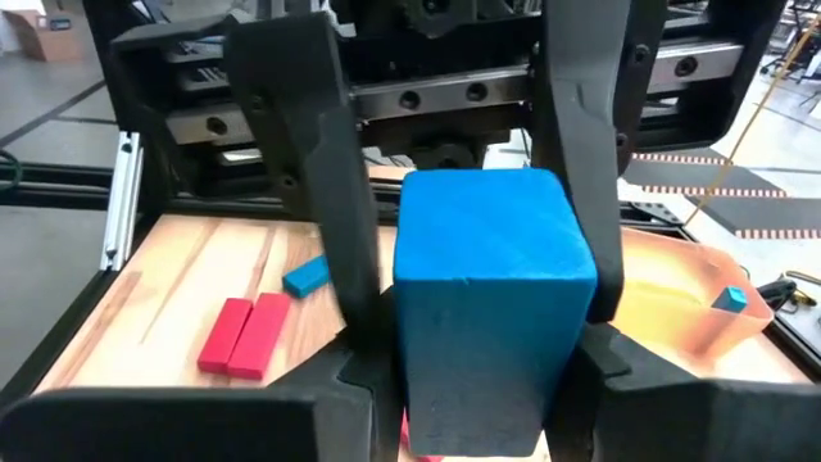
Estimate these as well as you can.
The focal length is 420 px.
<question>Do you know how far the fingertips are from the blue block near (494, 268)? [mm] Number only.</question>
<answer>51</answer>
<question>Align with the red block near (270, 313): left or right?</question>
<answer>left</answer>
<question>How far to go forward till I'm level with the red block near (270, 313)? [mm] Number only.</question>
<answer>244</answer>
